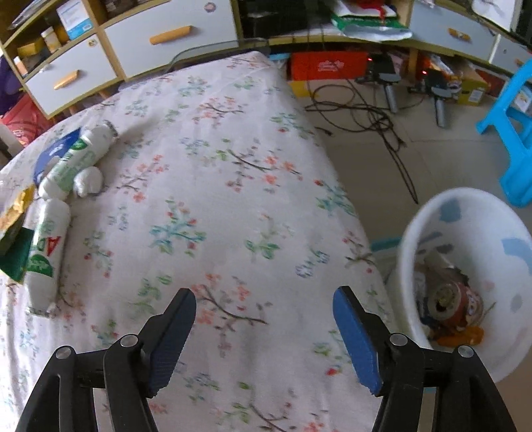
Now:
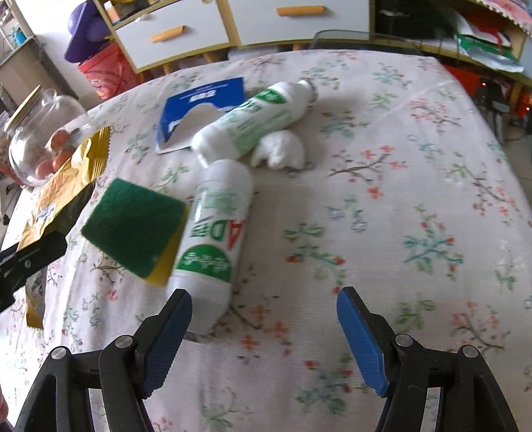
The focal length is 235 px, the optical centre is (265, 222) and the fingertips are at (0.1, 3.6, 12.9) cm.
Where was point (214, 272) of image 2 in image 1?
[40, 270]
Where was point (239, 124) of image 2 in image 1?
[59, 171]
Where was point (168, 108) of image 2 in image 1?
[37, 163]
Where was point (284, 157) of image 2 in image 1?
[84, 187]
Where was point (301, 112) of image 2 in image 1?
[105, 147]
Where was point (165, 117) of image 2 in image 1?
[35, 171]
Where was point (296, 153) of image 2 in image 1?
[92, 182]
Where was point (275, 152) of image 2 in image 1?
[79, 185]
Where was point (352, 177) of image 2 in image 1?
[127, 189]
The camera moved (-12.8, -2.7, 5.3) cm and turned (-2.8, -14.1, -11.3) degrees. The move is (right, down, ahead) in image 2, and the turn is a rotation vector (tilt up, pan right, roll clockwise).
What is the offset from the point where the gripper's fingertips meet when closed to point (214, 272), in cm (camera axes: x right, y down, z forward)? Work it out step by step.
In image 1: (40, 270)
Lens distortion: too large to triangulate
Depth ≈ 11.1 cm
Right of the camera = (x - centre x) · depth / focal length = (214 - 265) · 11.1 / 235 = -2.4 cm
Down from the camera = (y - centre y) · depth / focal length = (272 - 222) · 11.1 / 235 = 2.4 cm
From the fingertips = (right, down, depth) - fingertips = (-2.4, 2.4, 11.1) - (0.1, 3.6, 12.9) = (-2.5, -1.2, -1.8) cm
Would the fingertips close on that exact spot? maybe
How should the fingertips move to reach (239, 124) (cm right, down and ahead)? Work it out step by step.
In image 1: (59, 171)
Lens distortion: too large to triangulate
Depth ≈ 15.1 cm
Right of the camera ≈ -1.8 cm
Down from the camera ≈ -6.8 cm
From the fingertips = (right, down, depth) - fingertips = (-1.8, -6.8, 15.1) - (0.1, 3.6, 12.9) = (-1.9, -10.4, 2.2) cm
Would the fingertips close on that exact spot? no
